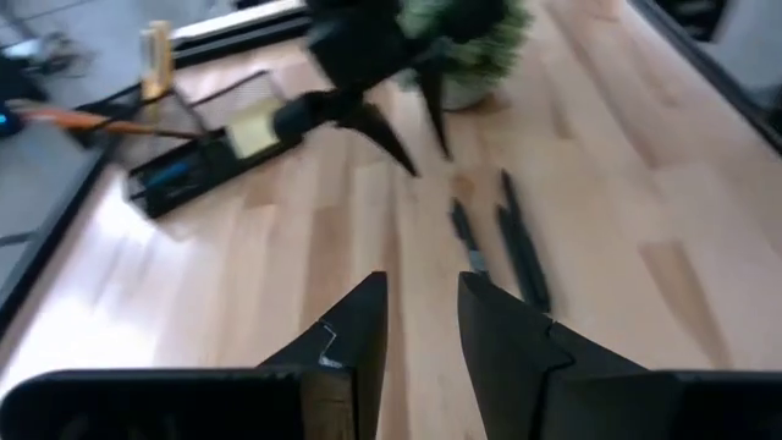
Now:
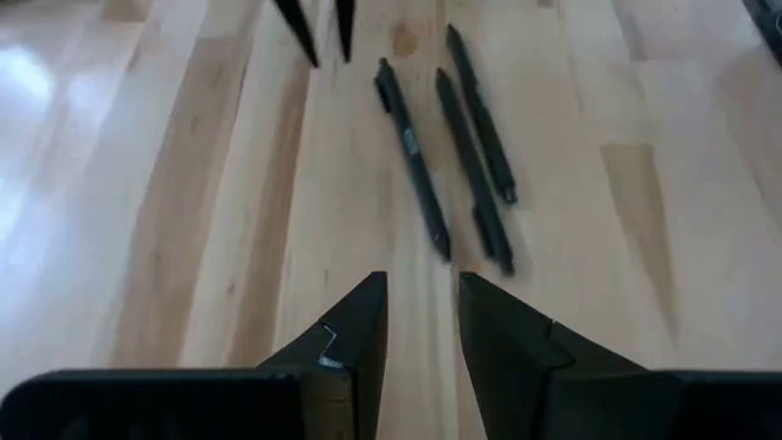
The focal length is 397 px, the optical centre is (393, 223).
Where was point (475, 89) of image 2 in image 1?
[526, 216]
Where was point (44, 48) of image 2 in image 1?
[214, 232]
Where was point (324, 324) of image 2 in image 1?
on the gripper
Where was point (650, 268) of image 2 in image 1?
[703, 344]
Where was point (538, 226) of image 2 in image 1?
[598, 320]
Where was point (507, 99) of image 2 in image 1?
[553, 219]
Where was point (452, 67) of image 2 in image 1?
[505, 201]
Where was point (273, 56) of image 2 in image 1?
[369, 213]
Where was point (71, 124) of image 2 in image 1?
[239, 284]
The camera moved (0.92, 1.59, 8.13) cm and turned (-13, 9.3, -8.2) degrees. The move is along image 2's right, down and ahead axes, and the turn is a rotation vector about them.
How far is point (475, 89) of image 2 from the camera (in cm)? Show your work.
Same point in image 1: (526, 216)
Lens distortion: small
Without the rotation = (526, 216) rotated by (13, -9.3, 8.2) degrees = (466, 141)
Shift in y = 141 − 89 = 52 px
Pixels from centre = 141 − 223 = -82 px
Depth = (focal length × move down − pixels from centre × move ahead) ÷ shift = (397 × 1.59 − (-82) × 8.13) ÷ 52 = (631.23 − (-666.66)) ÷ 52 = 1297.89 ÷ 52 = 25.0 cm
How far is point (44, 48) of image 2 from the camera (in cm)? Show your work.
Same point in image 1: (214, 232)
Lens distortion: small
Without the rotation = (214, 232) rotated by (13, -9.3, 8.2) degrees = (130, 103)
Shift in x = 130 − 44 = 86 px
Pixels from centre = 130 − 393 = -263 px
Depth = (focal length × move right − pixels from centre × move ahead) ÷ shift = (397 × 0.92 − (-263) × 8.13) ÷ 86 = (365.24 − (-2138.19)) ÷ 86 = 2503.43 ÷ 86 = 29.1 cm
